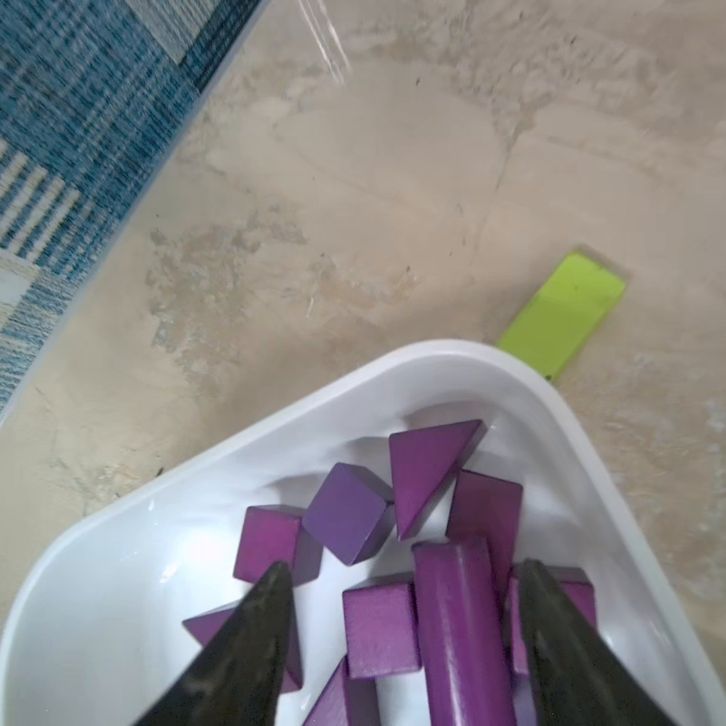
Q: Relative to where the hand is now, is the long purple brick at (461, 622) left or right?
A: right
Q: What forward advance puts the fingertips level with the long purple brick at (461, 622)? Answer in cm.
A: 3.3 cm
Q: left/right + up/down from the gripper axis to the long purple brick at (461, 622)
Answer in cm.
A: right 2.0 cm; down 6.1 cm
